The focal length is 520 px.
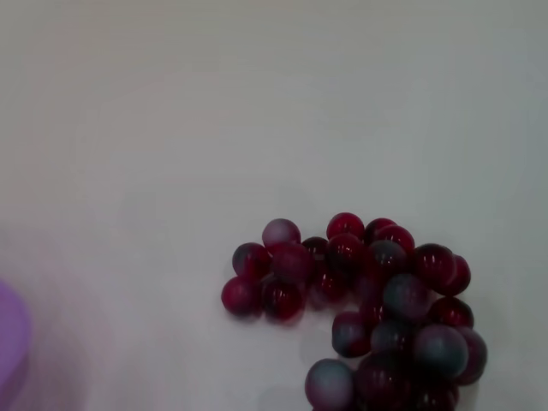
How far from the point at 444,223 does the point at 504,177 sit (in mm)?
50

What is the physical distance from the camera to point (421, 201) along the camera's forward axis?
0.282 m

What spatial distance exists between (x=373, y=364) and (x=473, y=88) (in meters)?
0.227

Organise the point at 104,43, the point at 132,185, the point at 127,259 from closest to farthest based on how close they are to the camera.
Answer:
the point at 127,259 → the point at 132,185 → the point at 104,43

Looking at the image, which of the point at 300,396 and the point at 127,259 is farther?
the point at 127,259

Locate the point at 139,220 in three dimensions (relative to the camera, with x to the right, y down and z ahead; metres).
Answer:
(-0.077, 0.008, 0.286)

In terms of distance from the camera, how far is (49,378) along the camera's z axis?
0.759ft

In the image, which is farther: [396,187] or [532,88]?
[532,88]

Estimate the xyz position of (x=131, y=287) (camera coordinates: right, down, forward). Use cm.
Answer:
(-7.4, 4.0, 25.8)

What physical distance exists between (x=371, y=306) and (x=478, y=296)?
6.3cm

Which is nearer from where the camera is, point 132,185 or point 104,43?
point 132,185

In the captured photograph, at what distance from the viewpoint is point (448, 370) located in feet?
0.583

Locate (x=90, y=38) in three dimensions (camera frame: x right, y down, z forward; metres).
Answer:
(-0.149, -0.133, 0.412)

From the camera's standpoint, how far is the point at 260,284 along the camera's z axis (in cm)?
24.0

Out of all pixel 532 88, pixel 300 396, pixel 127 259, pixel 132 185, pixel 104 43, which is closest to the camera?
pixel 300 396

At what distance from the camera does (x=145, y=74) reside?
0.375 m

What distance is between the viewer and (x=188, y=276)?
0.260 metres

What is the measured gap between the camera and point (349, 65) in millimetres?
368

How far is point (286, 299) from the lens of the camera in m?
0.231

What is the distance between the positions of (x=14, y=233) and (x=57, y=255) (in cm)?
3.3

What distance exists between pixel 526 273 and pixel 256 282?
0.128 meters

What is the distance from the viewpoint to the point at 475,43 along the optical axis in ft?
1.234

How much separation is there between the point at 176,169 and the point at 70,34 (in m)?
0.187
